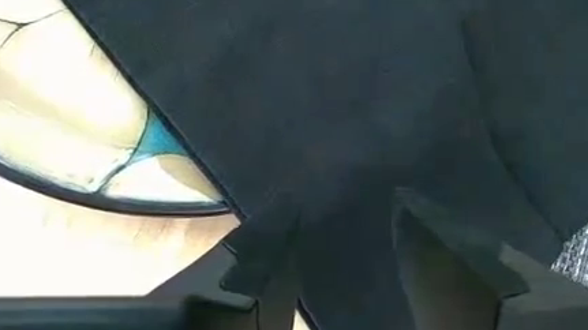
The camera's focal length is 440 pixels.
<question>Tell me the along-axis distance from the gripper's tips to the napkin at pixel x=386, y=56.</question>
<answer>~82 millimeters</answer>
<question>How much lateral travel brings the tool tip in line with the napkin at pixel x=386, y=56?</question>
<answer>Right: 22 millimeters</answer>
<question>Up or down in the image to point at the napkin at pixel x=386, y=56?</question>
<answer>Up</answer>
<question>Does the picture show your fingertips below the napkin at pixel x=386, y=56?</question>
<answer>Yes</answer>
